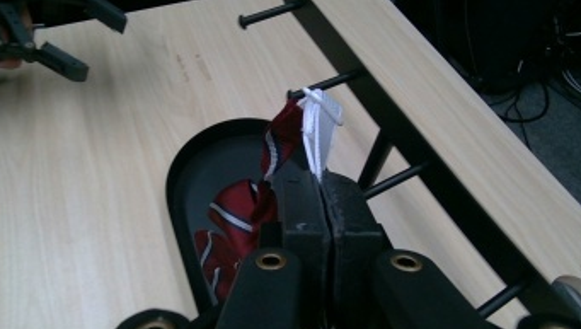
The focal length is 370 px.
Question: I want to know how far the tray @ x=178, y=181 is from the camera.
Answer: about 36.9 centimeters

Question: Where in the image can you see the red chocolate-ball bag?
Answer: I don't see the red chocolate-ball bag anywhere in the frame.

Question: how far between the spot at x=358, y=123 and the rack @ x=430, y=174
Answer: about 25.9 centimeters

